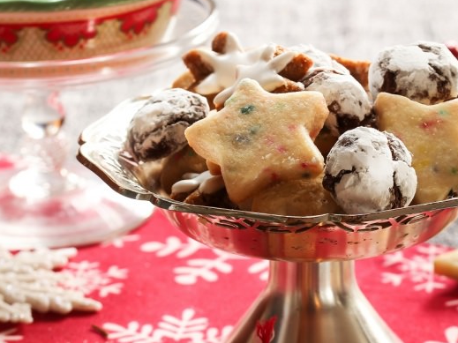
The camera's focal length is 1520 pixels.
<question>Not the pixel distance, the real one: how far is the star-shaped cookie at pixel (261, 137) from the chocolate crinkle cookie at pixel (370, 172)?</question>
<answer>55 mm</answer>
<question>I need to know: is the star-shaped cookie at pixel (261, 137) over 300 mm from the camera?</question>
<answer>yes</answer>
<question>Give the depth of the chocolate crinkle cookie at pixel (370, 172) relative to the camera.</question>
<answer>639 mm</answer>
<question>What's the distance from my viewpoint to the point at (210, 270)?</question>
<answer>859 mm</answer>
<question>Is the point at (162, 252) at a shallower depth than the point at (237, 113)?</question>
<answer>no</answer>
